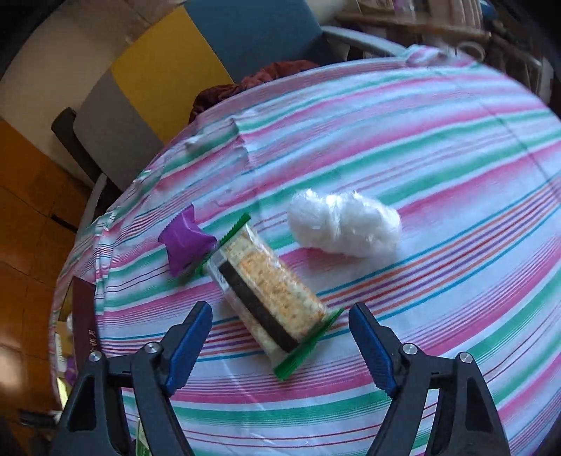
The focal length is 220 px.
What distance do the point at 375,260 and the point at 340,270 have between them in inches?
1.01

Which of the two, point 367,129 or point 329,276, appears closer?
point 329,276

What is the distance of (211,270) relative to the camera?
0.504 ft

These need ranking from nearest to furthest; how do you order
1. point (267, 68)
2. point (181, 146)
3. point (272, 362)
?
point (272, 362) → point (181, 146) → point (267, 68)

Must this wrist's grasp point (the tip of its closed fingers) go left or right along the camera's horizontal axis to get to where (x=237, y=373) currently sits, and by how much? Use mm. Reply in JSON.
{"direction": "left", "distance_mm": 33}

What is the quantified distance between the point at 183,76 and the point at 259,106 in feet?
1.85

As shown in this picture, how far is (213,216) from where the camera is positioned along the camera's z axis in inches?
8.65

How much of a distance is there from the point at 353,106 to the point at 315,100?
0.183 feet

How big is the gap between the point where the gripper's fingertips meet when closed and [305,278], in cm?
3.4

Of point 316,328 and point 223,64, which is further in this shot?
point 223,64

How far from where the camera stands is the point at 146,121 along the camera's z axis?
628 mm

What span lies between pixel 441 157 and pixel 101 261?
0.51 m

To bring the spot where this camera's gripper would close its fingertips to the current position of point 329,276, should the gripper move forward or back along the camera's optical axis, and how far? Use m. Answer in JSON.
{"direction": "forward", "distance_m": 0.020}

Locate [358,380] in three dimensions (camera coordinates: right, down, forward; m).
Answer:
(0.051, 0.086, 0.111)

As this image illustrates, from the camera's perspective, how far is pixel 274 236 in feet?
0.59

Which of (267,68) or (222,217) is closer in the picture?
(222,217)

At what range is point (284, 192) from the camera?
0.640 feet

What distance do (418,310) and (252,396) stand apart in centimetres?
13.2

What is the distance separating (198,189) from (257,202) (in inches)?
3.80

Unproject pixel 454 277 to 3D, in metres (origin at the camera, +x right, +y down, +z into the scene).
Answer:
(0.120, 0.022, 0.110)

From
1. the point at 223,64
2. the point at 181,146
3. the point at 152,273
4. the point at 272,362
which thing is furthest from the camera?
the point at 223,64

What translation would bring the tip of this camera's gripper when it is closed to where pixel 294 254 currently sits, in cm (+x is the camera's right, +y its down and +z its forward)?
(1.1, -2.9, 3.8)

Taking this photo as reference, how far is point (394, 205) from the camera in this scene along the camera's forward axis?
149 millimetres

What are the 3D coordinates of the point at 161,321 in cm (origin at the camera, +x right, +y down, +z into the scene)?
(-12.4, 7.9, 19.1)

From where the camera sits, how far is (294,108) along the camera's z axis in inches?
9.59

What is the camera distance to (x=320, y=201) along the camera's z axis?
13.1 cm

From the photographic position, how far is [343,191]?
17.2 centimetres
